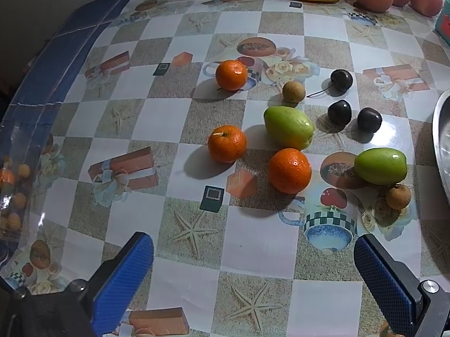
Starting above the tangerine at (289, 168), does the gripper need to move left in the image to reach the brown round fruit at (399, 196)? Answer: No
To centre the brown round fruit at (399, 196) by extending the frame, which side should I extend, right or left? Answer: Right
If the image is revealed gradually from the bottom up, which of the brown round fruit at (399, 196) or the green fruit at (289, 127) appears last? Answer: The green fruit
